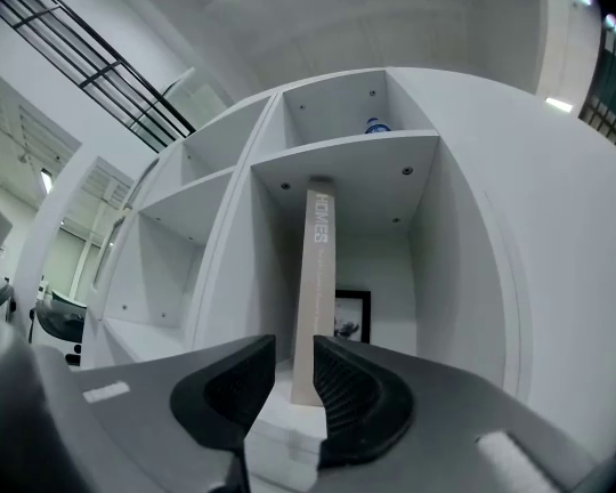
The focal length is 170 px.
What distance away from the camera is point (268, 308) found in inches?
10.63

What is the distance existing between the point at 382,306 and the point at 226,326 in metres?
0.285

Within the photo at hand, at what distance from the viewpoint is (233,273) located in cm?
19.9

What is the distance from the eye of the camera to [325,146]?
216 millimetres

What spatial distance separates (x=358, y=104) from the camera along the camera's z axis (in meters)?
0.387

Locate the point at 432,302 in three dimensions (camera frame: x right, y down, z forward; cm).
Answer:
(19.0, 8.4, 22.6)

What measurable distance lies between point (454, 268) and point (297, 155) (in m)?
0.252

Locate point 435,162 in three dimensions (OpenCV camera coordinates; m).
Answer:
(0.179, -0.116, 0.201)

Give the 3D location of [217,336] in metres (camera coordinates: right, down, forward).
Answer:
(-0.099, 0.100, 0.163)

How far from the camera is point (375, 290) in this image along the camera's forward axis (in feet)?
1.115

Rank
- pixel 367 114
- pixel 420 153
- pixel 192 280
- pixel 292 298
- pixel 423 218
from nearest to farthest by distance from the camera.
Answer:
1. pixel 420 153
2. pixel 423 218
3. pixel 292 298
4. pixel 367 114
5. pixel 192 280

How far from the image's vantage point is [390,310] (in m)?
0.314

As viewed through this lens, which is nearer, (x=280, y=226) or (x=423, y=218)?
(x=423, y=218)

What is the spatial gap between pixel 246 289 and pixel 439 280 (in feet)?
0.878

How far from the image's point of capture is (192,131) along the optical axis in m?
2.166

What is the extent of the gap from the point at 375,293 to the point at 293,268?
18.3 centimetres

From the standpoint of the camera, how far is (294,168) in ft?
0.824

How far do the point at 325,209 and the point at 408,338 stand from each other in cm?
28.1

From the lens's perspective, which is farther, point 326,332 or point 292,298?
point 292,298

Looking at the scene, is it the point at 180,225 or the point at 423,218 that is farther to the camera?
the point at 180,225

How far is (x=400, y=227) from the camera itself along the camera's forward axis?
0.356 metres

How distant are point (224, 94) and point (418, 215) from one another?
4196 millimetres

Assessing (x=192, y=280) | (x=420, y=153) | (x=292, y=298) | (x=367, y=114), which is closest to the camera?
(x=420, y=153)
